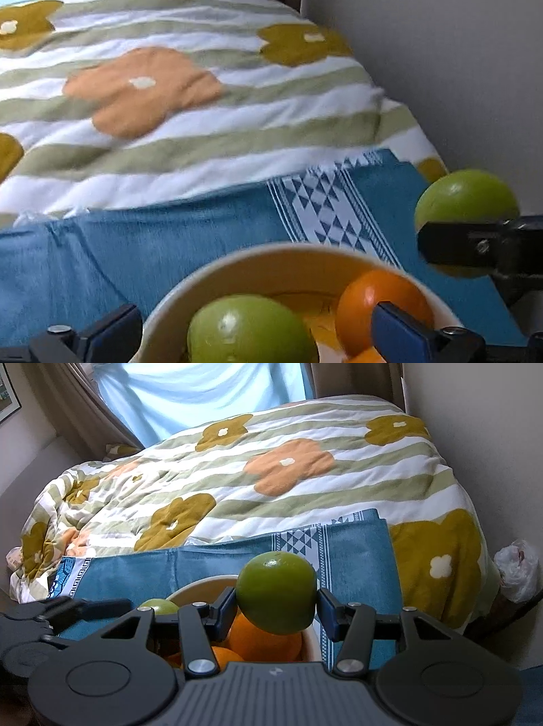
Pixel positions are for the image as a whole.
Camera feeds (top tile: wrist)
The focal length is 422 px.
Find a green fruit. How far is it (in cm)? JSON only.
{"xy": [251, 358], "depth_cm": 16.3}
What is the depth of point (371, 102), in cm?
74.5
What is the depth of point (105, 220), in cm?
28.9
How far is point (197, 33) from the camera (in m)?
0.897
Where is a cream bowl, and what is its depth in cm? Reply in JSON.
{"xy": [173, 315], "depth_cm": 21.7}
